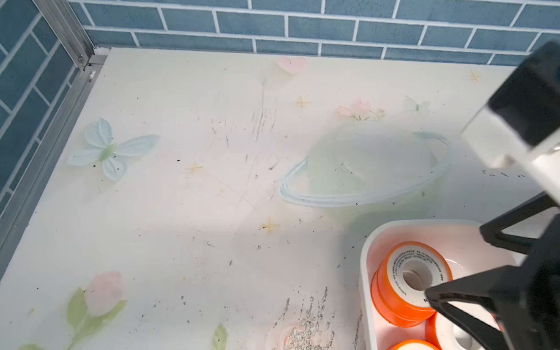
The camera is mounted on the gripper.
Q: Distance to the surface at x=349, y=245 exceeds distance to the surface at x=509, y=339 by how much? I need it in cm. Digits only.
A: 21.8
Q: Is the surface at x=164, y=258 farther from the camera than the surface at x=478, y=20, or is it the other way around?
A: surface at x=478, y=20
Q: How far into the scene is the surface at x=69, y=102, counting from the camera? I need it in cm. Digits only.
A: 52.5
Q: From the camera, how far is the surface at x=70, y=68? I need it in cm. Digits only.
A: 58.8
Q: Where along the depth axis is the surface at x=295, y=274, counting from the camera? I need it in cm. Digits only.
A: 32.8
